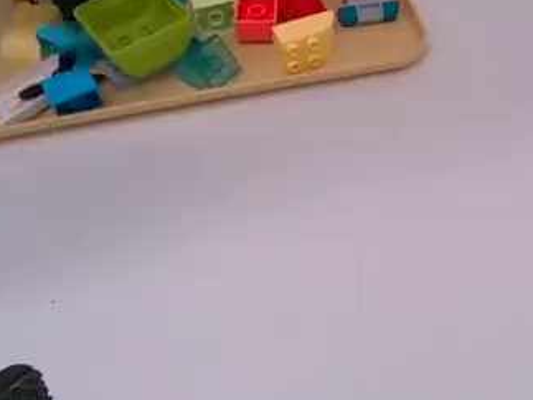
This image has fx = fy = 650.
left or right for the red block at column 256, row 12 left
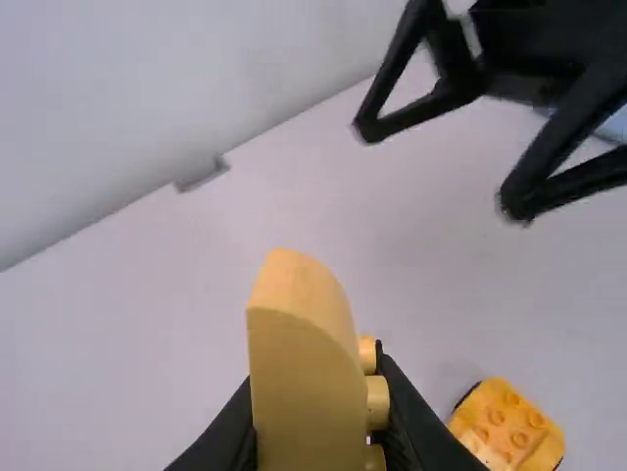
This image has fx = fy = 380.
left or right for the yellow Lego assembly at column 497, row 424 right
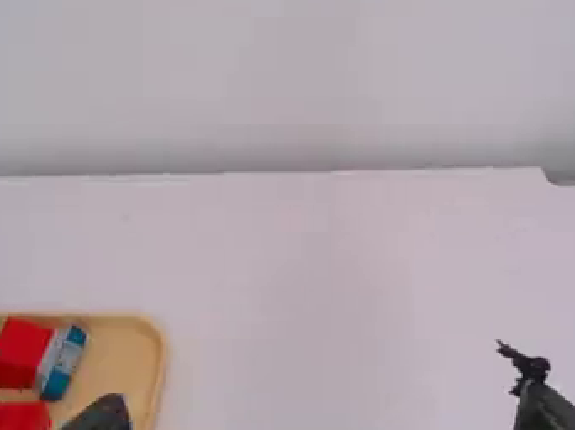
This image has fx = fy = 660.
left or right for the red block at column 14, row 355 left
